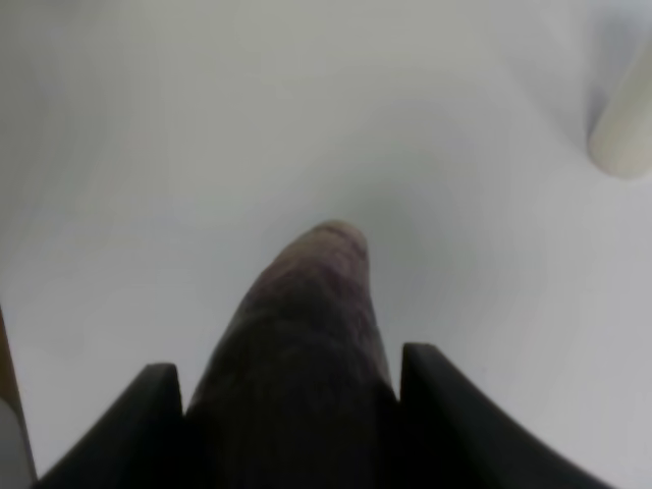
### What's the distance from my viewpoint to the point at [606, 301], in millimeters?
402 millimeters.

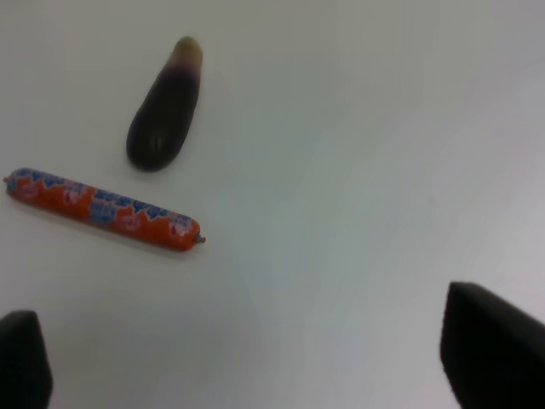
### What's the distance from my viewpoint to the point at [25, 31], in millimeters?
539 millimeters.

